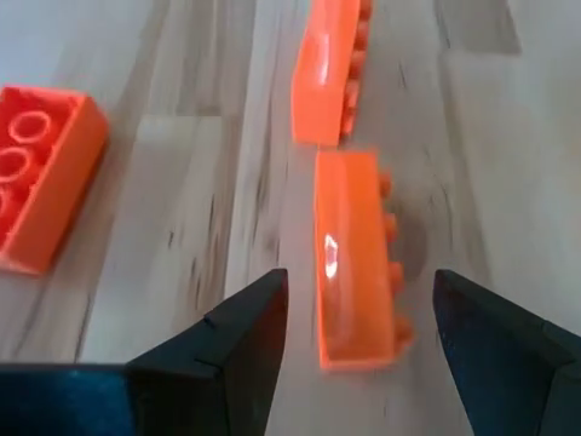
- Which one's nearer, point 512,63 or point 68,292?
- point 68,292
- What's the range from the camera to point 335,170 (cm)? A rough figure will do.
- 12 cm
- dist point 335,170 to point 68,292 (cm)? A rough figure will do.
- 10 cm
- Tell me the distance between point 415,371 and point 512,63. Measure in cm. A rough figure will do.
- 15 cm
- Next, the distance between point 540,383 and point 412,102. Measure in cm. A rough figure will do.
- 14 cm
